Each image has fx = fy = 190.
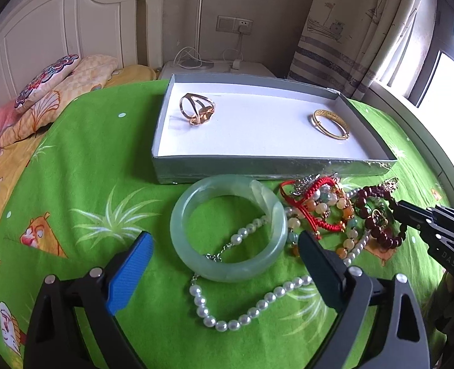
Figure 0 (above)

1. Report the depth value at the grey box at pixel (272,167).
About 14.9 cm
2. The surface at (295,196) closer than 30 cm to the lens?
Yes
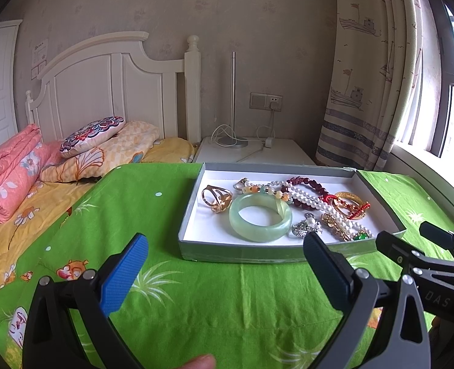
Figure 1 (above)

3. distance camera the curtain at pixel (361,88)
About 54.5 cm
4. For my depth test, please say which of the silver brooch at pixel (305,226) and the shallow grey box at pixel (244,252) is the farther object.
The silver brooch
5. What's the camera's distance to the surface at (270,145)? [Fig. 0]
About 19.2 cm
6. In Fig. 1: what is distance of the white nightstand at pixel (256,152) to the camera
About 80.8 cm
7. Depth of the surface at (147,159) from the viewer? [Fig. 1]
About 76.7 cm
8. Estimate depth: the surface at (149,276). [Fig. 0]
About 10.5 cm
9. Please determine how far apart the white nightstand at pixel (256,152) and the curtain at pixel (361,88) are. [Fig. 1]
About 55.5 cm
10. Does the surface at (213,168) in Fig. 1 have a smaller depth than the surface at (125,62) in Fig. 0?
Yes
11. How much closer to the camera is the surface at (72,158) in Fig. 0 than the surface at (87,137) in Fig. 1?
46.1 cm
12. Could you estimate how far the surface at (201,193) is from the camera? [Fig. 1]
About 27.0 cm
